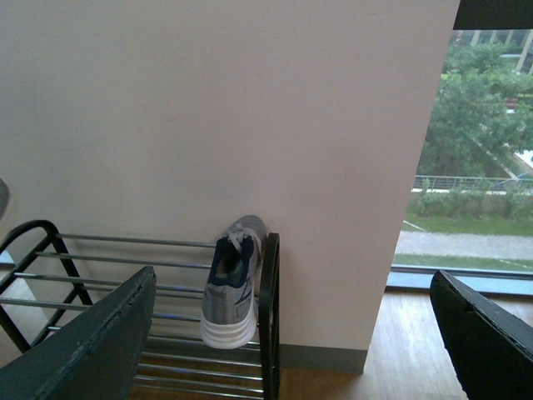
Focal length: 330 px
In the end effector frame, the vertical misalignment between the approach axis and the grey knit sneaker at (228, 321) is 0.300 m down.
From the hand's current position, the grey knit sneaker at (228, 321) is to the left.
The approach-axis offset between the TCP and the grey knit sneaker at (228, 321) is 0.239 m.
